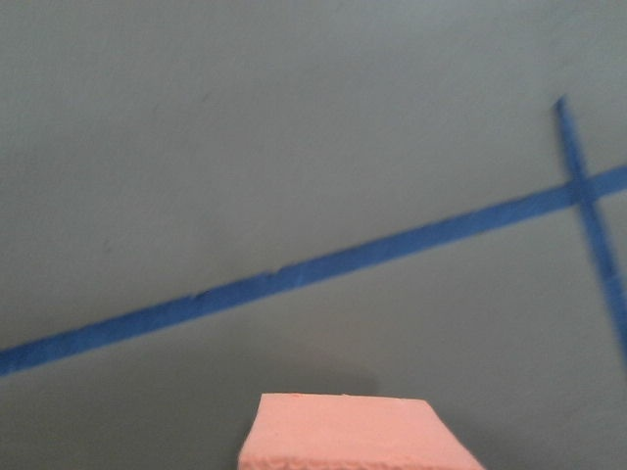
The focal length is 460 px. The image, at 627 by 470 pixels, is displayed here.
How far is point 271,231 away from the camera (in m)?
0.190

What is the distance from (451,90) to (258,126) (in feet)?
0.281

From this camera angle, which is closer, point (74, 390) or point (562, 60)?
point (74, 390)

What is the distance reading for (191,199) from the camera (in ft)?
0.624

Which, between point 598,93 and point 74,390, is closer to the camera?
point 74,390

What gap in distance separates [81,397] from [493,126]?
8.04 inches

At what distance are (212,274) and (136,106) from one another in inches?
3.10

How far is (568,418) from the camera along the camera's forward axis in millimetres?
186

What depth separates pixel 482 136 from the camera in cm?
19.8

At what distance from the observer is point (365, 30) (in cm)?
20.1

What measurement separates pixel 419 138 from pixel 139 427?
0.165 metres

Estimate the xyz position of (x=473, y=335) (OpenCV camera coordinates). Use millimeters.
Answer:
(66, 40, 188)

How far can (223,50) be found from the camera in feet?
0.648

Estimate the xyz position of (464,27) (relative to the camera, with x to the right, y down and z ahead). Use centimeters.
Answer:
(6.7, -9.3, 20.3)

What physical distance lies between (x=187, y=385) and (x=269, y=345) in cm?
3.6

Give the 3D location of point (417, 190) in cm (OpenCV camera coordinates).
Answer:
(4.4, -2.0, 19.4)

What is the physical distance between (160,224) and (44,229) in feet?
0.154

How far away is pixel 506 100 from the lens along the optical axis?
0.656 ft

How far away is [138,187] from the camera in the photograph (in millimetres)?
190

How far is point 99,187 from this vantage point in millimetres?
189
